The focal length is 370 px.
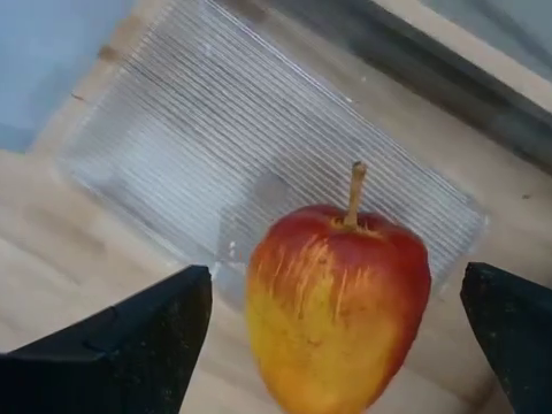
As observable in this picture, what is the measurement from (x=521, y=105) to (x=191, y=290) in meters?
0.179

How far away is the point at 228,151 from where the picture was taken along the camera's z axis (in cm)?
20.3

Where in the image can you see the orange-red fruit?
(334,301)

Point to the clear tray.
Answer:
(230, 161)

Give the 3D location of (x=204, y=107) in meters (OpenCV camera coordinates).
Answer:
(-0.037, -0.053, 0.202)

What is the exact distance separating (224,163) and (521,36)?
0.167 metres

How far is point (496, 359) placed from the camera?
87 mm

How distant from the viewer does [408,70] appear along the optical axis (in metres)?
0.187

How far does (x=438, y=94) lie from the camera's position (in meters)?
0.188

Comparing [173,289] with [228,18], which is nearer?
[173,289]

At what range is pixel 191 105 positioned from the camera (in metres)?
0.203

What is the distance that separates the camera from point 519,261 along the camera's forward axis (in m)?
0.195

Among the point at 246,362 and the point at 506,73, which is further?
the point at 246,362

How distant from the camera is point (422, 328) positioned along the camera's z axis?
20.1 centimetres

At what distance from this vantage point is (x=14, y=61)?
0.682ft

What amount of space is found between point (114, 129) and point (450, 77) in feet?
0.576

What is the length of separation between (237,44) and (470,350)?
21.0cm

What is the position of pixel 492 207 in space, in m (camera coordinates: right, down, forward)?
(0.118, 0.000, 0.195)

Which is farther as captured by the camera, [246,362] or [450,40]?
[246,362]
